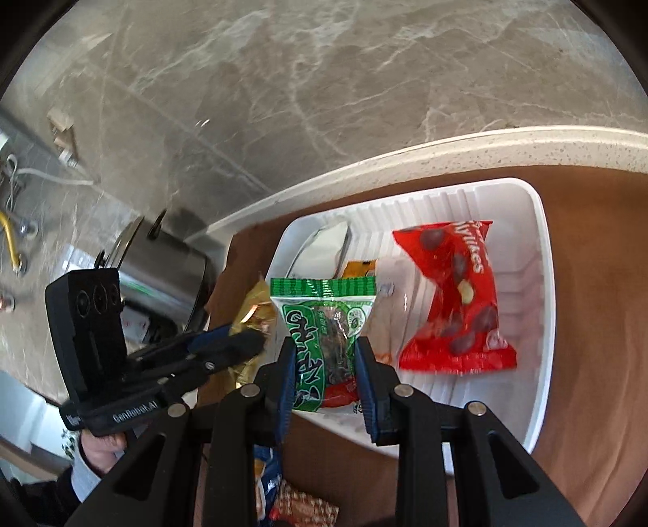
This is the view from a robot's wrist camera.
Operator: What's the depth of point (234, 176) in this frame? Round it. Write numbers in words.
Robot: Twenty-nine centimetres.
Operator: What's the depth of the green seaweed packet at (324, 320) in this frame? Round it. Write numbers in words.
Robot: Twelve centimetres.
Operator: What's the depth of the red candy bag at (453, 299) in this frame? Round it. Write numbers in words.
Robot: Twelve centimetres.
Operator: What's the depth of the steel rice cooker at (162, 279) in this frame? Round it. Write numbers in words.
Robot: Thirty-six centimetres.
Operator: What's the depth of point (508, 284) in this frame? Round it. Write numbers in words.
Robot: Fourteen centimetres.
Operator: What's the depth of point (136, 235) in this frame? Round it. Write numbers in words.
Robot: Thirty-three centimetres.
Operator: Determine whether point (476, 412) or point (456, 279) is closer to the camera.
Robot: Point (476, 412).
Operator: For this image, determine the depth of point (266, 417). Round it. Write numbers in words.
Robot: Seven centimetres.
